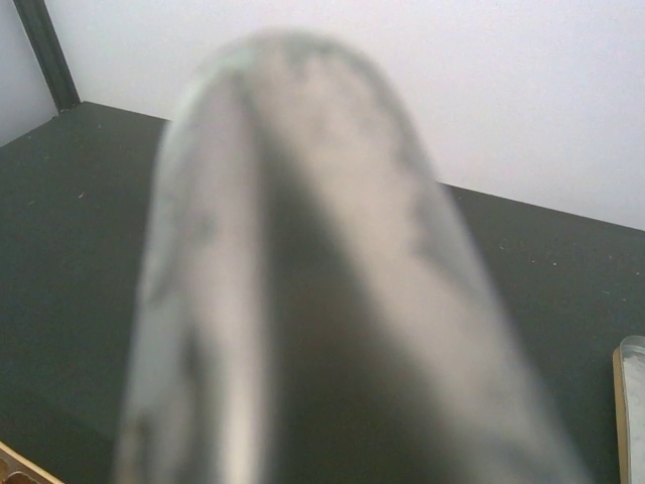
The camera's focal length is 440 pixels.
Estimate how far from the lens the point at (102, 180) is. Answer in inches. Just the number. 20
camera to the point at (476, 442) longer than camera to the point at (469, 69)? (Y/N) N
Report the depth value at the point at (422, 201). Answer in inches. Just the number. 18
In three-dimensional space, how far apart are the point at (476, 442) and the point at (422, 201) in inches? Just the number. 10
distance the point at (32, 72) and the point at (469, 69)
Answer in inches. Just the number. 25
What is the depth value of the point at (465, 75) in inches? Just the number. 18
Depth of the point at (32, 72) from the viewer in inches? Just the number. 25
